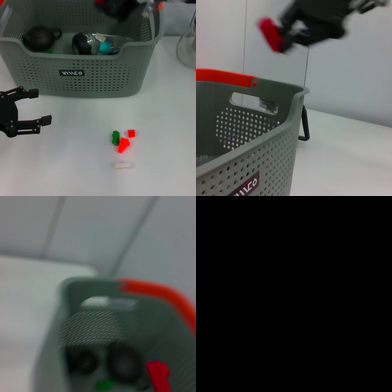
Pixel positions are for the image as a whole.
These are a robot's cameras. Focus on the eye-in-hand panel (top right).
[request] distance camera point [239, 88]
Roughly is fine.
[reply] 48 cm.
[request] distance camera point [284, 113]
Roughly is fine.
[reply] 45 cm.
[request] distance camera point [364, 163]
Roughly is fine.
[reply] 60 cm.
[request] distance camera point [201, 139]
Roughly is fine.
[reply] 51 cm.
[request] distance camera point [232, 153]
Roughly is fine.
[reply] 24 cm.
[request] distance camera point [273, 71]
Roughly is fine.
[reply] 78 cm.
